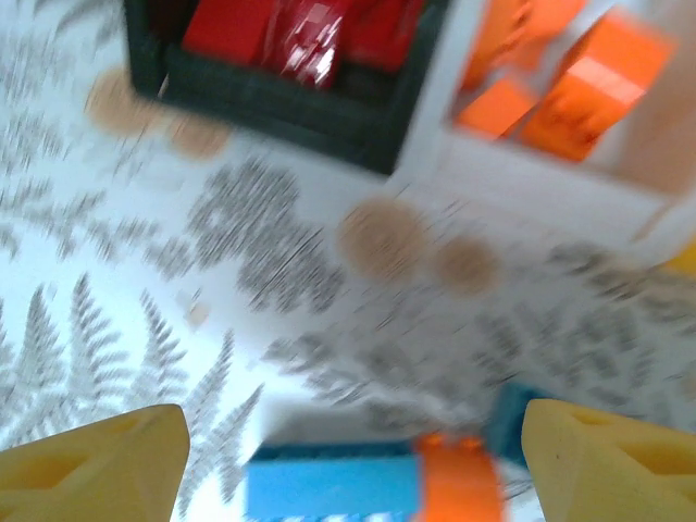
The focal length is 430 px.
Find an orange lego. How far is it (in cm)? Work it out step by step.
Pixel: (494, 113)
Opposite edges: (481, 95), (512, 127)
Size in pixels = sqrt((512 - 481)^2 + (127 - 95)^2) = 45 px
Actual size: about 1.9 cm
Depth = focal length * actual size / size in pixels = 430 * 1.9 / 45 = 18.2 cm
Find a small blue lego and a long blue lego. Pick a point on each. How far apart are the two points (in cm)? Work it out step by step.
Small blue lego: at (504, 426), depth: about 17.2 cm
Long blue lego: at (308, 481), depth: about 15.1 cm
Difference across the image: about 7.9 cm
Depth difference = 17.2 - 15.1 = 2.1 cm
Total distance = sqrt(difference across the image^2 + depth difference^2) = sqrt(7.9^2 + 2.1^2) = 8.2 cm
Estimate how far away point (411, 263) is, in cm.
20.3
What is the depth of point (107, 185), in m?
0.204
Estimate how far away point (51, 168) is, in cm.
20.4
